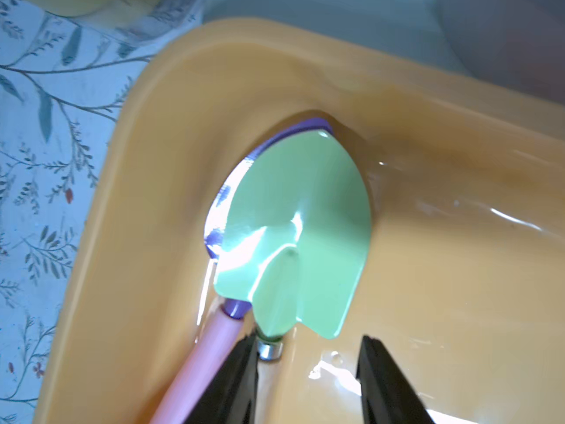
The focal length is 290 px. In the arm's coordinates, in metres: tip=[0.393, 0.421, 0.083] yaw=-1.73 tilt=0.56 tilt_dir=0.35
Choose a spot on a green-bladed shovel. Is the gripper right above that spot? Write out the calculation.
Green-bladed shovel: at (305, 225)
Where the gripper would land: (347, 296)
Error right in the image ≈ -0.020 m
Error up in the image ≈ 0.034 m
Image right, in the arm's axes = (cos(yaw), sin(yaw)) = (cos(-1.73), sin(-1.73)) = (-0.159, -0.987)
Image up, in the arm's axes = (-sin(yaw), cos(yaw)) = (0.987, -0.159)
Move = error right × image right + error up × image up = -0.020 × (-0.159, -0.987) + 0.034 × (0.987, -0.159) = (0.037, 0.014) m
New position = tip + move = (0.393, 0.421) + (0.037, 0.014) = (0.430, 0.435) m
Length of the move = √(0.037² + 0.014²) = 0.040 m
Lined up (within 0.02 m)? 0.040 ≥ 0.02, so no
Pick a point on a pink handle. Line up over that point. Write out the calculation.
Pink handle: at (201, 365)
Where the gripper would land: (347, 296)
Error right in the image ≈ -0.077 m
Error up in the image ≈ -0.038 m
Image right, in the arm's axes = (cos(yaw), sin(yaw)) = (cos(-1.73), sin(-1.73)) = (-0.159, -0.987)
Image up, in the arm's axes = (-sin(yaw), cos(yaw)) = (0.987, -0.159)
Move = error right × image right + error up × image up = -0.077 × (-0.159, -0.987) + (-0.038) × (0.987, -0.159) = (-0.025, 0.082) m
New position = tip + move = (0.393, 0.421) + (-0.025, 0.082) = (0.368, 0.503) m
Length of the move = √((-0.025)² + 0.082²) = 0.086 m
Lined up already (within 0.02 m)? 0.086 ≥ 0.02, so no
